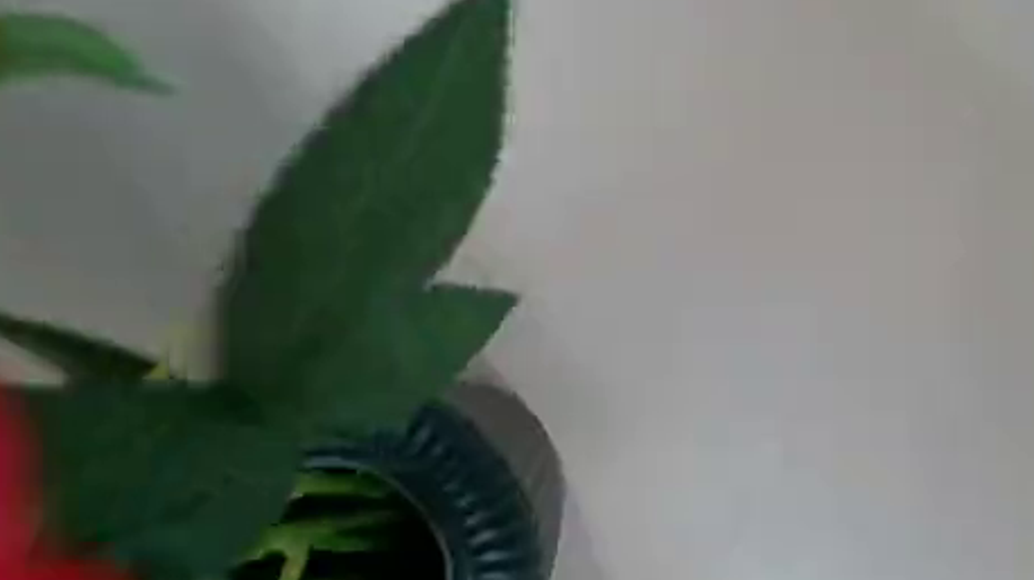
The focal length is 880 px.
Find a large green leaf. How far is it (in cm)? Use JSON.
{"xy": [165, 477], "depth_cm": 15.2}
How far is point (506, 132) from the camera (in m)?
0.40
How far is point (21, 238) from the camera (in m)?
0.38
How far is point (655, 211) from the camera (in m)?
0.40
